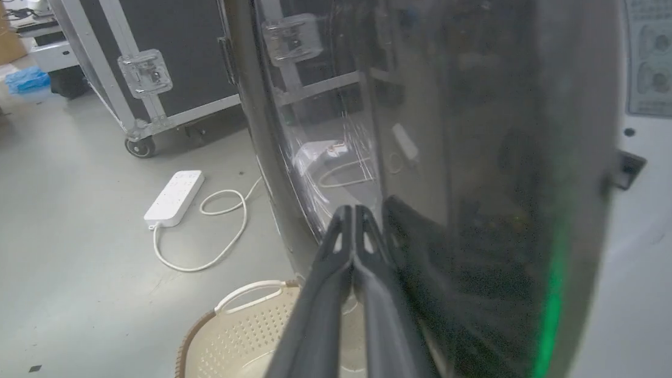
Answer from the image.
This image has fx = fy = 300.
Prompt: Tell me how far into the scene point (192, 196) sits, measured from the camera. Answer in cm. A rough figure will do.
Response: The camera is 96 cm from point (192, 196).

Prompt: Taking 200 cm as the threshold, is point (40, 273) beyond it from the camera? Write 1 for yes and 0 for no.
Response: 0

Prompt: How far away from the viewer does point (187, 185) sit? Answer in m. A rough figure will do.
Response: Depth: 0.97 m.

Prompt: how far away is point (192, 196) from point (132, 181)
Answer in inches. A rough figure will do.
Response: That's roughly 11 in.

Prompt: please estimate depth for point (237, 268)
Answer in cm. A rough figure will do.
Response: About 73 cm from the camera.

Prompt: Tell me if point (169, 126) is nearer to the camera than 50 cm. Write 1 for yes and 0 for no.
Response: 0

